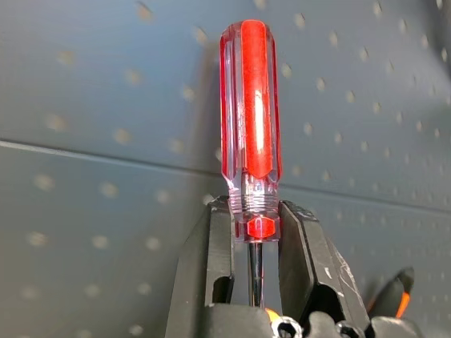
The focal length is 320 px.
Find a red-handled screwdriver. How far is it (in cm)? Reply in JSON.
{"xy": [249, 116], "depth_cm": 11.5}
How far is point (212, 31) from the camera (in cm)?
14.0
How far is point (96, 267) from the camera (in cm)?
14.3
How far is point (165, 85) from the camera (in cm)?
13.7
